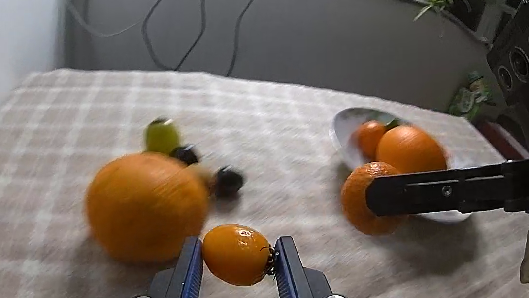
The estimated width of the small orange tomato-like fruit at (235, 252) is 3 centimetres.
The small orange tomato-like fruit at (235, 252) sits 11 centimetres from the camera.
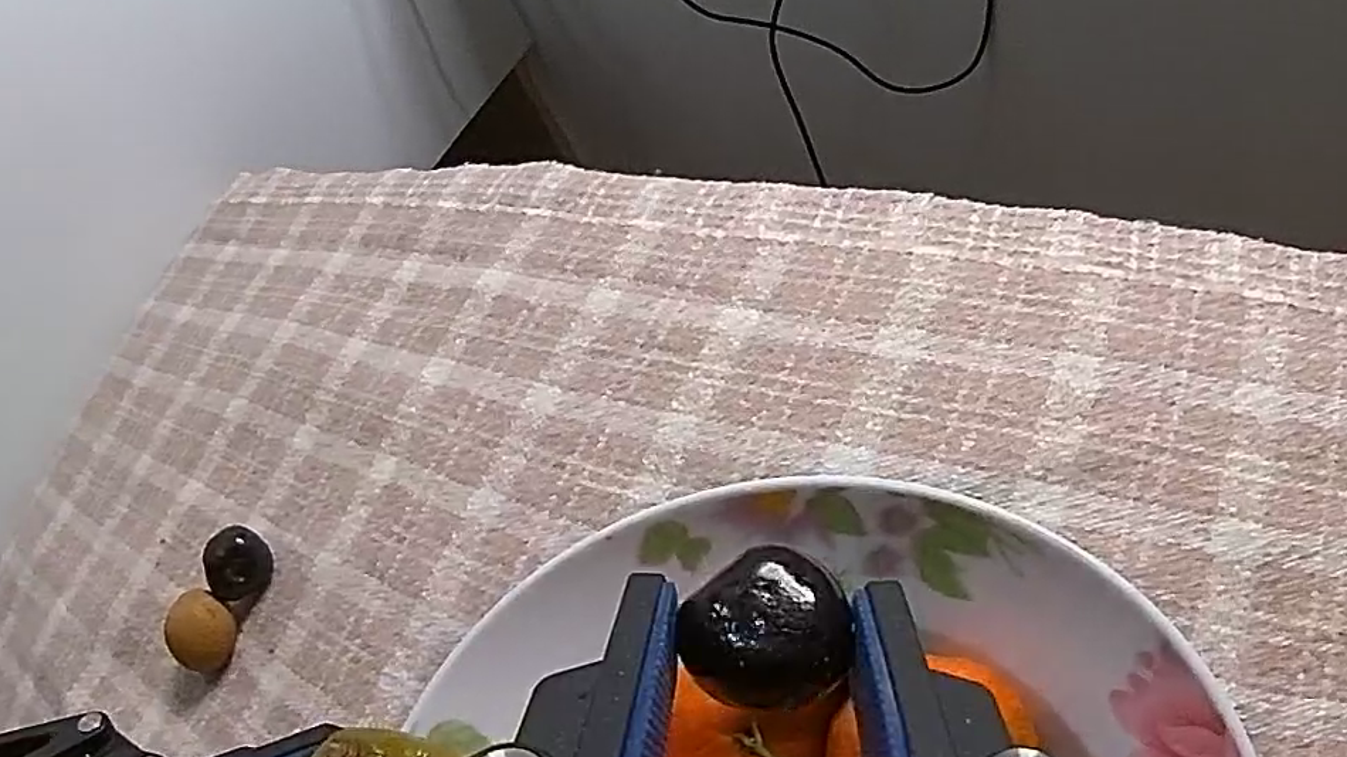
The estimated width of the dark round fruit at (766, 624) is 2 centimetres.
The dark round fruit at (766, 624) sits 11 centimetres from the camera.
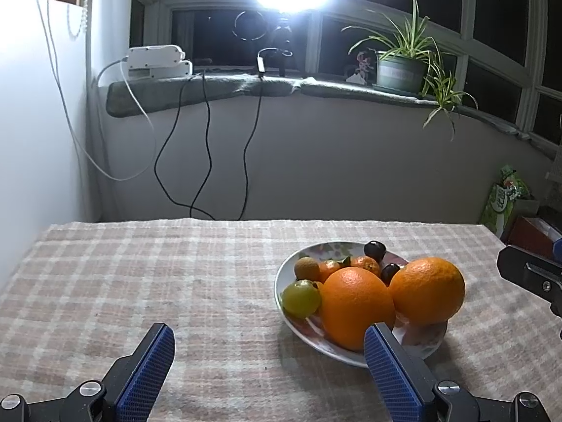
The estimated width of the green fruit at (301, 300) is 3 centimetres.
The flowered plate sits 25 centimetres from the camera.
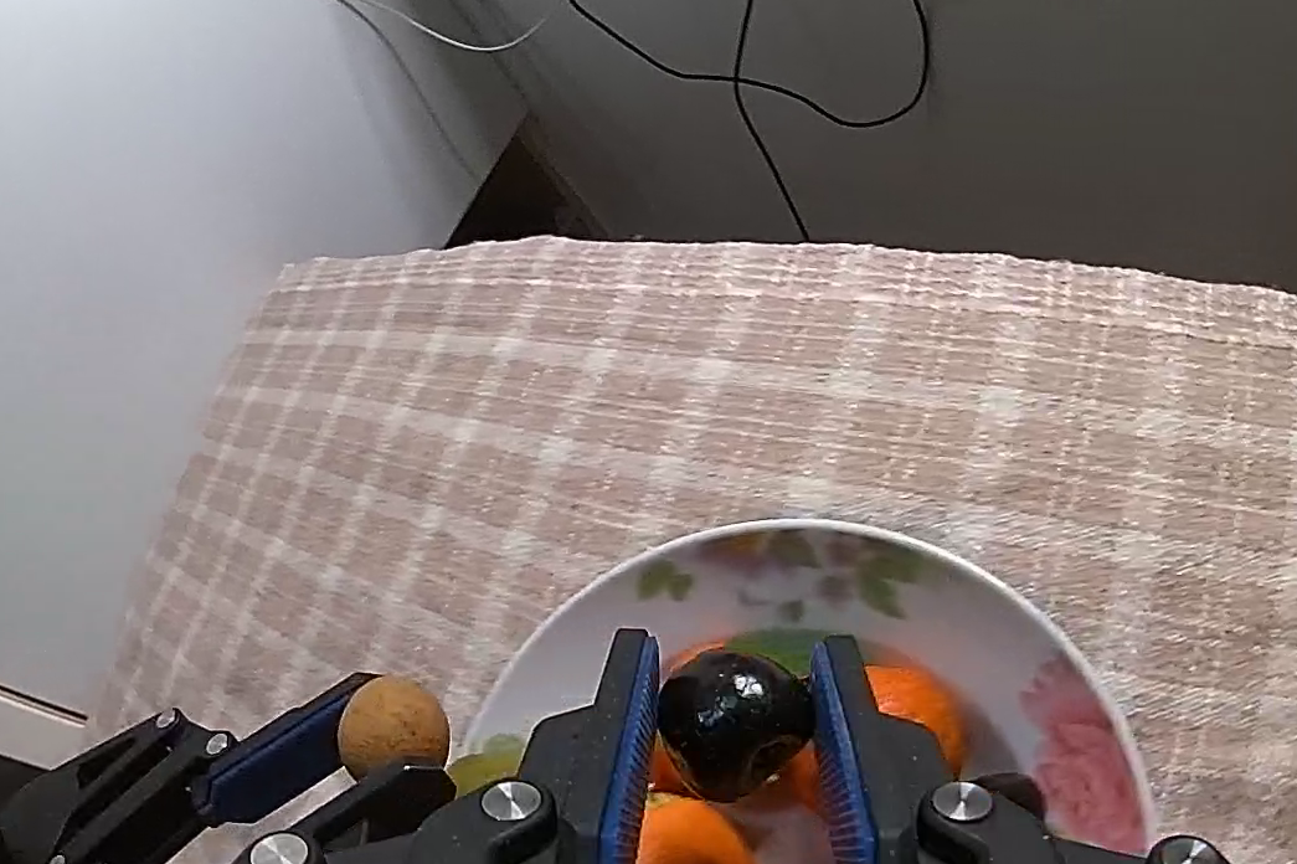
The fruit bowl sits 19 centimetres from the camera.
